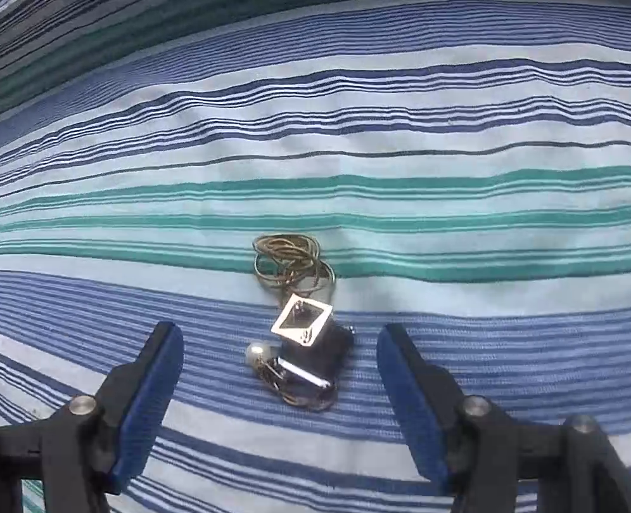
Looking through the camera, point (412, 251) is about 159 mm away.
The range from the camera to point (491, 27) is 186 mm.
The vector from point (412, 251) to point (452, 196) has a length of 30 mm.
Point (331, 349) is at a depth of 149 mm.
Comparing point (130, 82) and point (452, 196), the smaller distance from the camera belongs to point (452, 196).
Straight-line distance, point (531, 232) to point (491, 27): 132 mm.
